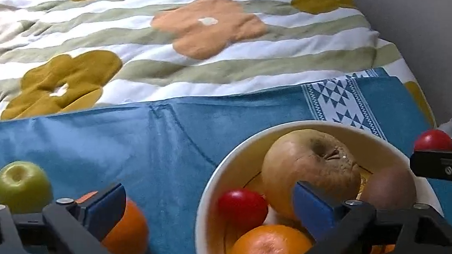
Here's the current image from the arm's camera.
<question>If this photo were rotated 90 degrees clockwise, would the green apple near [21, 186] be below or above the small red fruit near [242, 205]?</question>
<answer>above</answer>
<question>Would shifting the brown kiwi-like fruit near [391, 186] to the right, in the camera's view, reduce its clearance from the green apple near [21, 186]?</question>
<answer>no</answer>
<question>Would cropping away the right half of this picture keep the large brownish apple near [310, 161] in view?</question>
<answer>no</answer>
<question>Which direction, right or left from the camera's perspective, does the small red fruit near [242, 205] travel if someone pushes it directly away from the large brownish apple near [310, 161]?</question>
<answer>left</answer>
